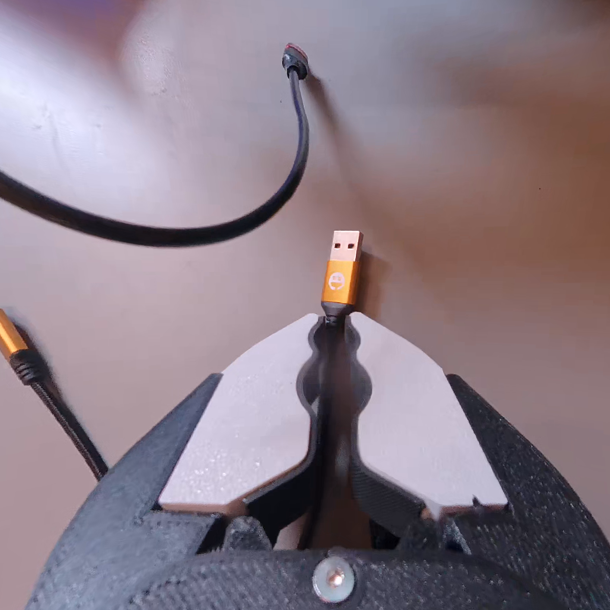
The orange USB-A plug at [341, 272] sits 5.5 inches from the camera.
The point at [15, 174] sits 6.8 inches from the camera.
The point at [476, 76] sits 6.5 inches from the camera.
The point at [440, 495] sits 2.3 inches from the camera.
The point at [105, 378] sits 5.9 inches from the camera.
The point at [478, 42] sits 6.6 inches from the camera.
The camera sees the point at [104, 429] at a depth of 5.7 inches.
